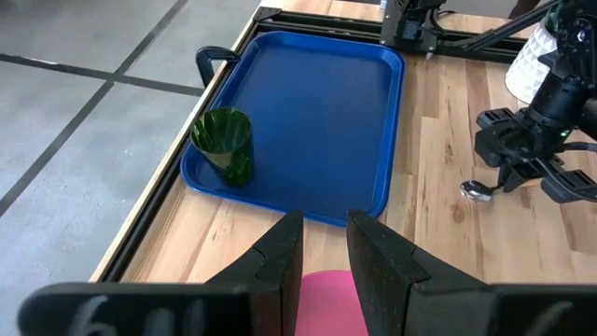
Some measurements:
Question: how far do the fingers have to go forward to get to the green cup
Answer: 37.1 cm or so.

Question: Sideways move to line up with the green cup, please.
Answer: 13.7 cm to the left, approximately.

